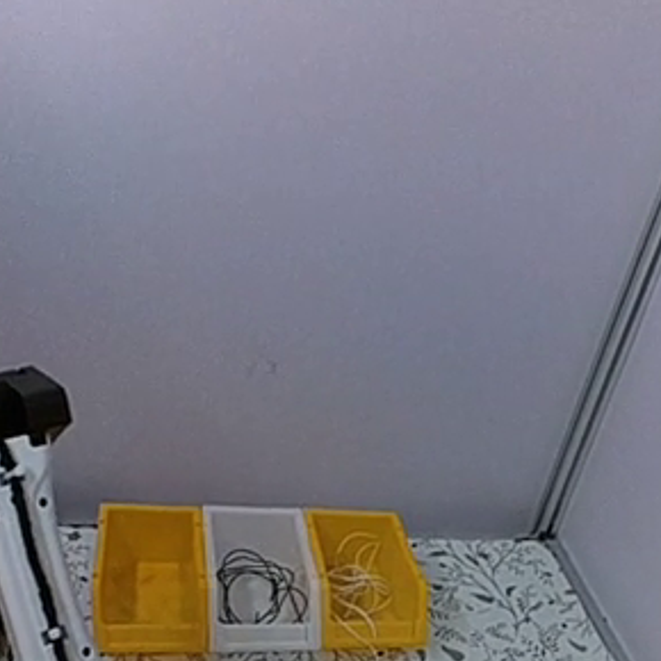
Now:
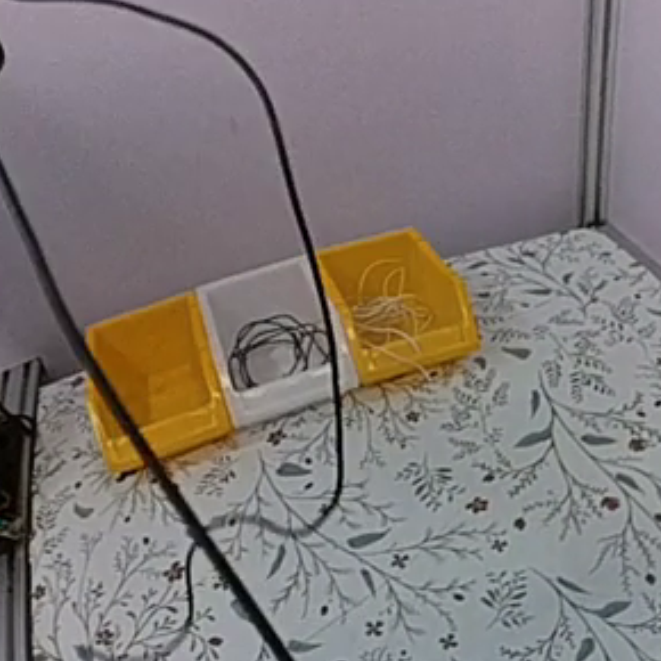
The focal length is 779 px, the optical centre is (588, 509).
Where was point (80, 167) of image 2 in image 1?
[135, 352]
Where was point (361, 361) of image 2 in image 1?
[326, 629]
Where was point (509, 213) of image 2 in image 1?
[477, 507]
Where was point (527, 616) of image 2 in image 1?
out of view
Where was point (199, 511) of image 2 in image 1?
out of view
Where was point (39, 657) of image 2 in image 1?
out of view
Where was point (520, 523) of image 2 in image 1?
out of view
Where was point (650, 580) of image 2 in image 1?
out of view
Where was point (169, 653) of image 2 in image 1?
out of view
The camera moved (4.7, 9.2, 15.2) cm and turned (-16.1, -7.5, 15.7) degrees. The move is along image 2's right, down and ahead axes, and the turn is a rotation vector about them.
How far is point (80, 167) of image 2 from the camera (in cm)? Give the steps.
Same point in image 1: (135, 352)
Lens distortion: too large to triangulate
Estimated depth ≈ 64.2 cm
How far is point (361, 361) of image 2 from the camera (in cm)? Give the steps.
Same point in image 1: (326, 629)
Lens distortion: too large to triangulate
Estimated depth ≈ 66.6 cm
